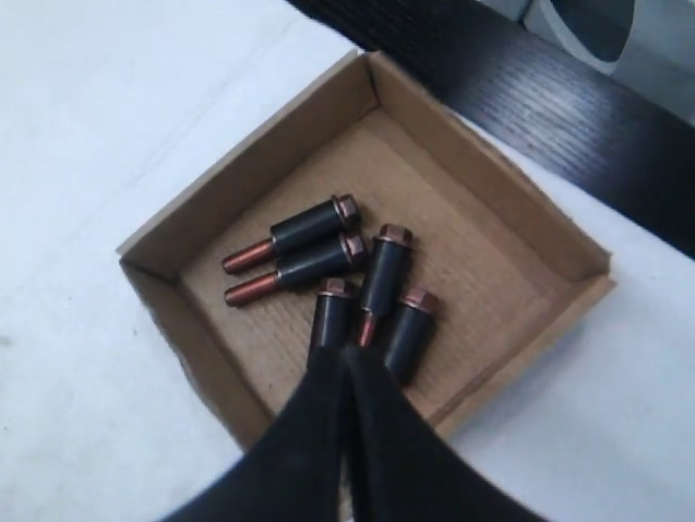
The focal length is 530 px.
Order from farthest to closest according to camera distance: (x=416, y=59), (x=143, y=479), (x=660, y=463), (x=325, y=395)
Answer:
(x=416, y=59)
(x=143, y=479)
(x=660, y=463)
(x=325, y=395)

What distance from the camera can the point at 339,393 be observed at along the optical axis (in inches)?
3.75

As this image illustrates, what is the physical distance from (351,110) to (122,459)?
0.212m

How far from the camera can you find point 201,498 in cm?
6.5

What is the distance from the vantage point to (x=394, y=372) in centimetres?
24.2

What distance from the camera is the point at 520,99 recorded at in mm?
279

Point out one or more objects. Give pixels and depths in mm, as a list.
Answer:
- shallow brown cardboard box (259, 152): 262 mm

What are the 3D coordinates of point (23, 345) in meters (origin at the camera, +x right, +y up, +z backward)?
(-0.179, -0.047, -0.301)

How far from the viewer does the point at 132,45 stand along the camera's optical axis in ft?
1.114

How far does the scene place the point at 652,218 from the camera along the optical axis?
0.829 feet

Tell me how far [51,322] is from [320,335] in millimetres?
159

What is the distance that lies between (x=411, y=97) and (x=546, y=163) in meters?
0.075

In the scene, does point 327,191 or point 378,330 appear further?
point 327,191

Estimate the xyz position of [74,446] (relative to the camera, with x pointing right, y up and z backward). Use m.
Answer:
(-0.139, -0.094, -0.281)

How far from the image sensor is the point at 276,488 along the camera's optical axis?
0.221 feet

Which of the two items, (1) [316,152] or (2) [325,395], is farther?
(1) [316,152]

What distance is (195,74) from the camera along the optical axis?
1.062 feet
